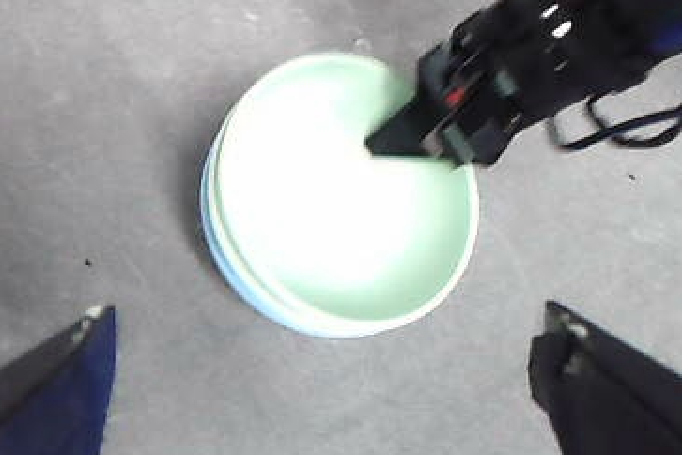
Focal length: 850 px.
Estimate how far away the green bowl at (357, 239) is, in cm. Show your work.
Physical span ~ 14.7 cm
Opposite edges: (262, 80), (422, 312)
Apparent span = sqrt((422 - 262)**2 + (312 - 80)**2) = 282 px
Depth = focal length * physical span / apparent span = 850 * 14.7 / 282 = 44.3 cm
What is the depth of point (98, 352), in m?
0.119
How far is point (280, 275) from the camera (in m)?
0.445
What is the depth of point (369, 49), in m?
0.575
